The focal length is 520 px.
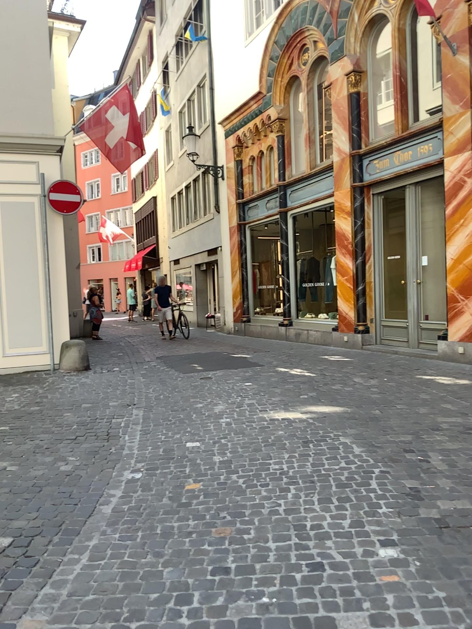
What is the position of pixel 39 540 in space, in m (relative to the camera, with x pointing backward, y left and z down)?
(-2.82, 1.07, 1.23)

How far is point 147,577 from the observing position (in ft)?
7.89

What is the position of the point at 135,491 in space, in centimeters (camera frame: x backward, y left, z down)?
(-340, 66, 116)

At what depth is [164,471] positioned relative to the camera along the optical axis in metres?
3.72

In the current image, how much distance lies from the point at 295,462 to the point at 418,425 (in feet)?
4.42

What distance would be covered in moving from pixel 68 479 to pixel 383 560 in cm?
223

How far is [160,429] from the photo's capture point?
4734 mm

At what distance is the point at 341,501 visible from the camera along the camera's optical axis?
3.06 meters

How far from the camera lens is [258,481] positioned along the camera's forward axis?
3.44 metres

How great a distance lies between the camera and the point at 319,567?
238cm

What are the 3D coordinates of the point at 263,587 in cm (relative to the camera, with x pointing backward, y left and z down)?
(-225, -11, 118)

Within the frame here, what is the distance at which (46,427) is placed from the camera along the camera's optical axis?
16.2 ft

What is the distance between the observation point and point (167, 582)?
234 centimetres

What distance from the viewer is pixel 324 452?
12.9ft

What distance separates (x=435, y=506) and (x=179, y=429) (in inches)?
94.4
